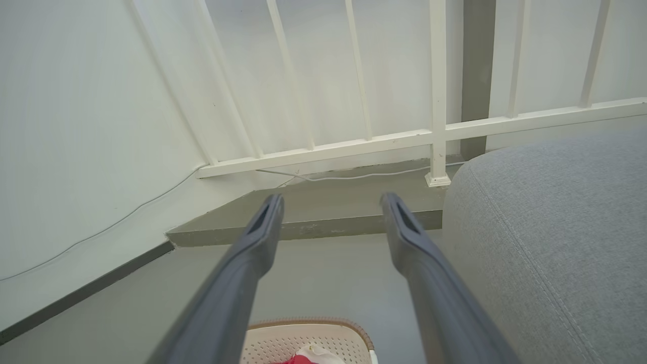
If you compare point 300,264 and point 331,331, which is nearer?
point 331,331

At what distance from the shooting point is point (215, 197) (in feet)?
3.255

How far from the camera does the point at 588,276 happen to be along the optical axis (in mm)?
201

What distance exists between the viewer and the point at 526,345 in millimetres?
217

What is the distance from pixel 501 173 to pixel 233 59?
878 millimetres

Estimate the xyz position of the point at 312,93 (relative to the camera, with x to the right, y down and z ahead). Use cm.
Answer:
(-4.3, -33.1, 93.1)

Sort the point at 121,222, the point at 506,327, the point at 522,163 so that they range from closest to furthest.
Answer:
the point at 506,327 < the point at 522,163 < the point at 121,222

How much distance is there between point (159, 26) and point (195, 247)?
0.751 metres

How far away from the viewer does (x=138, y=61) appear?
2.388ft

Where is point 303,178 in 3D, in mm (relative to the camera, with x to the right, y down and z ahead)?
(-84, -11, 1039)

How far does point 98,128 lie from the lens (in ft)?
2.353

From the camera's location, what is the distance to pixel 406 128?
37.26 inches

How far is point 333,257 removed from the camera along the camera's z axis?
0.724 meters

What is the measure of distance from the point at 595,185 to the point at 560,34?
57.8cm

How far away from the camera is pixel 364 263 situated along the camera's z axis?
2.227 feet

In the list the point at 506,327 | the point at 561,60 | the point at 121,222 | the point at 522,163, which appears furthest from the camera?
the point at 121,222

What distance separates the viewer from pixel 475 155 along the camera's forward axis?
0.884 metres

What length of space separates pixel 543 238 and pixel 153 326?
874 mm

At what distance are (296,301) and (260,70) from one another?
0.778 m

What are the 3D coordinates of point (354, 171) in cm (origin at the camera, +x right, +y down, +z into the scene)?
(12.4, -4.0, 100.5)

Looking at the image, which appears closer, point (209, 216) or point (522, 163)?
point (522, 163)

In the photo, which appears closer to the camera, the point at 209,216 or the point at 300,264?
the point at 300,264

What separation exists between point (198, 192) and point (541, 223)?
99.1 centimetres
